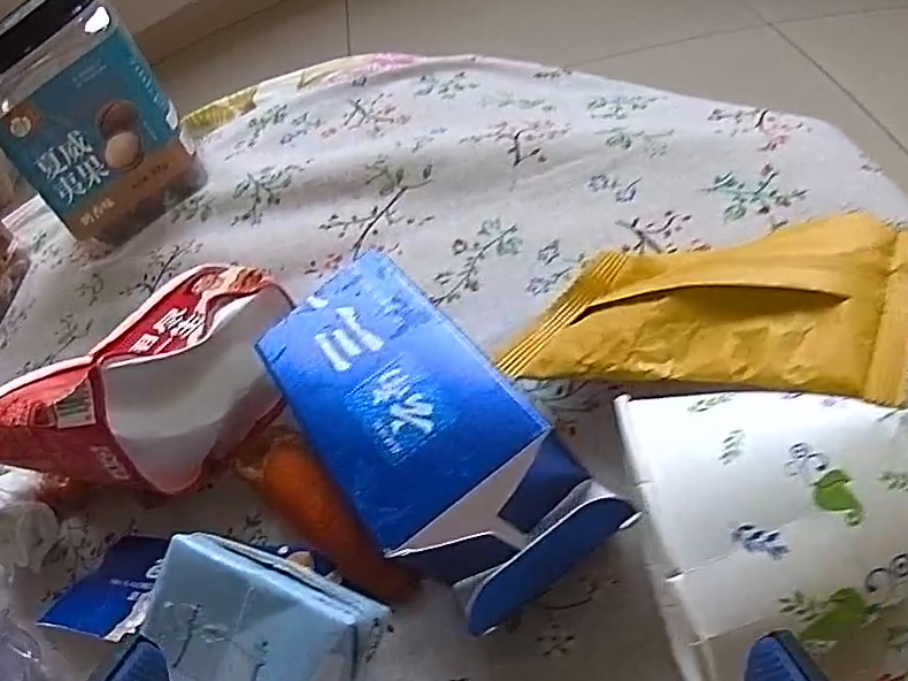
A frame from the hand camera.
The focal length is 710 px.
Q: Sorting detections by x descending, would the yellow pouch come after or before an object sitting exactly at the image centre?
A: Before
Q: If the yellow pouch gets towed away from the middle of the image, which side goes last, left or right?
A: Left
